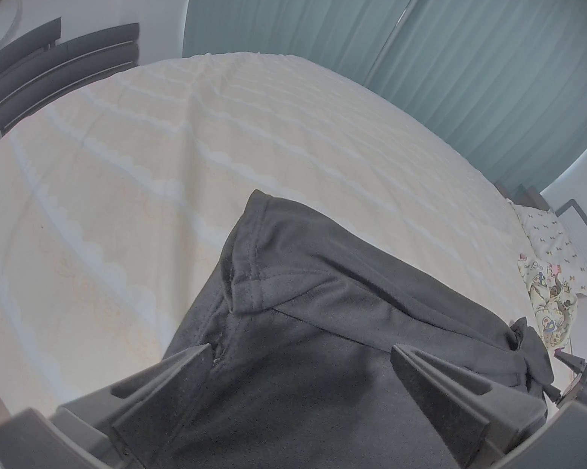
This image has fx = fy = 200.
how much behind point (277, 176) is point (413, 116)
a) 4.15 metres b) 1.95 metres c) 0.92 metres d) 8.82 metres
c)
How far is point (292, 81) beyond point (249, 319) as seen from the camera?
a) 0.37 metres b) 0.22 metres
a)
From where this photo was taken, how far away is point (416, 242)?
a) 0.10 metres b) 0.21 metres c) 0.05 metres
b)
how far away is point (238, 175) from the camera in this shot
a) 0.04 metres b) 0.19 metres c) 0.02 metres d) 0.09 metres
b)
Say how far point (292, 81) is from point (416, 242).
a) 1.21 metres b) 1.83 metres c) 0.53 metres d) 0.80 metres
c)
Find out if point (165, 303) is farther than 0.04 metres from the camera
a) Yes b) No
a)
